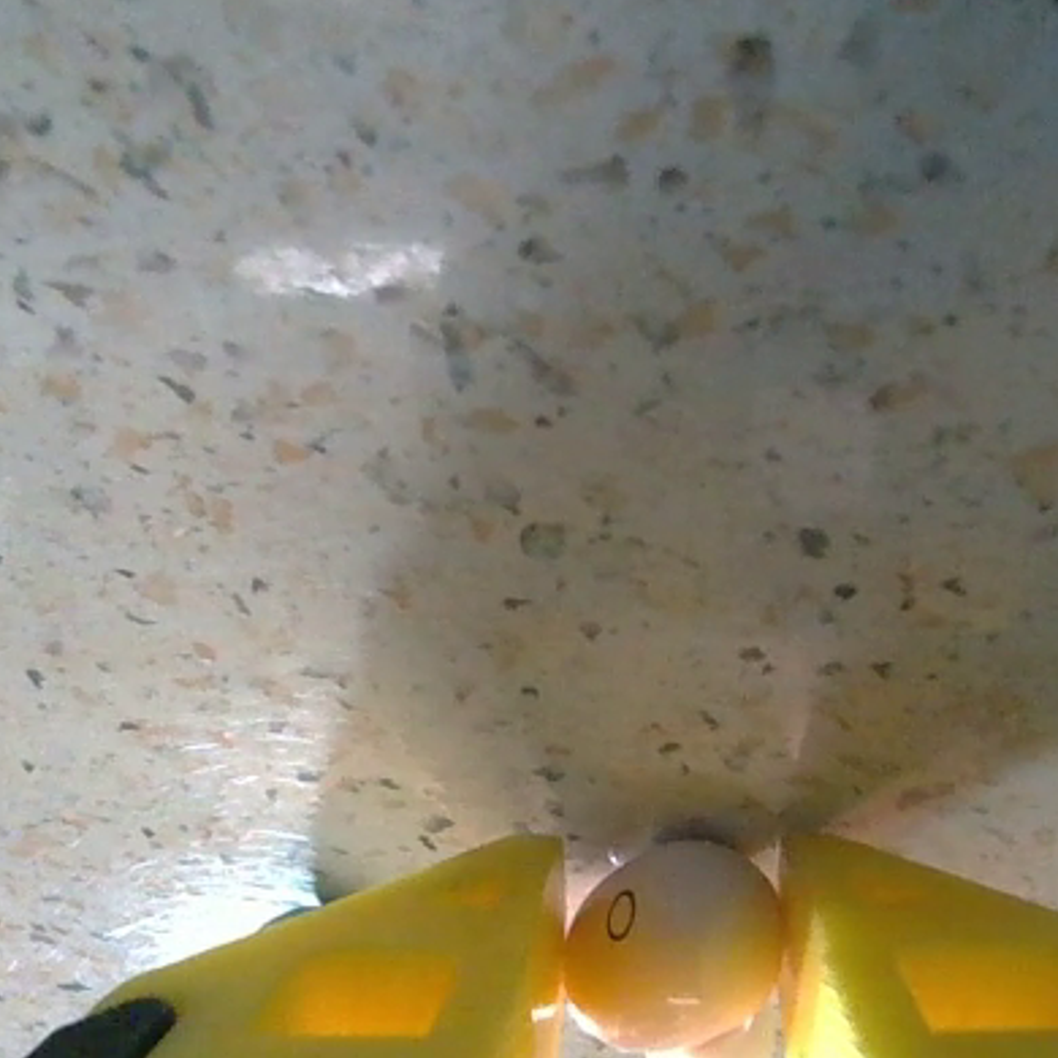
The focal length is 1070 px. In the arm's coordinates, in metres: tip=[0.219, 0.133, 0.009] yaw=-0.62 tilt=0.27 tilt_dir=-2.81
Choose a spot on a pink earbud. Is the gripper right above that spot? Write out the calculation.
Pink earbud: at (679, 939)
Where the gripper would land: (670, 888)
Gap right in the image ≈ 0.001 m
Gap up in the image ≈ 0.007 m (measured in the arm's xy plane; from this camera angle, the point appears below the landing spot)
Image right, in the arm's axes = (cos(yaw), sin(yaw)) = (cos(-0.62), sin(-0.62)) = (0.814, -0.581)
Image up, in the arm's axes = (-sin(yaw), cos(yaw)) = (0.581, 0.814)
Move = gap right · image right + gap up · image up = 0.001 · (0.814, -0.581) + 0.007 · (0.581, 0.814) = (0.005, 0.005) m
Goal = tip + move = (0.219, 0.133) + (0.005, 0.005) = (0.224, 0.138) m
Distance to move = √(0.005² + 0.005²) = 0.007 m
Lined up (within 0.02 m)? 0.007 < 0.02, so yes
